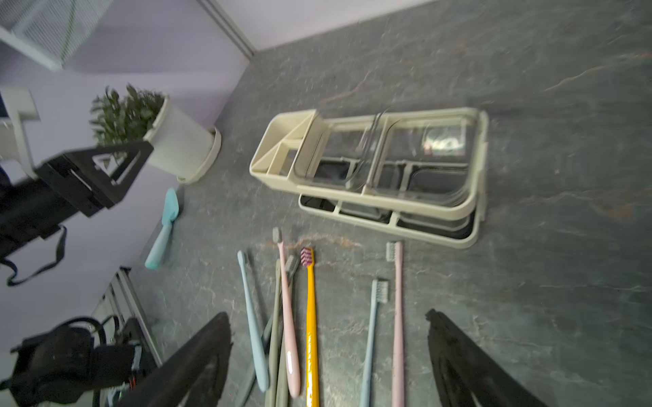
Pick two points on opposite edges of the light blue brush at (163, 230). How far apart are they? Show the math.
Physical size ≈ 18.3 cm
Edges: (152, 269), (175, 192)
Size in pixels = √((175 - 152)² + (269 - 192)²) = 80 px
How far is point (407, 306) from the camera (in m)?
0.231
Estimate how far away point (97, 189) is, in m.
0.246
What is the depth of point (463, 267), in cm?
21.9
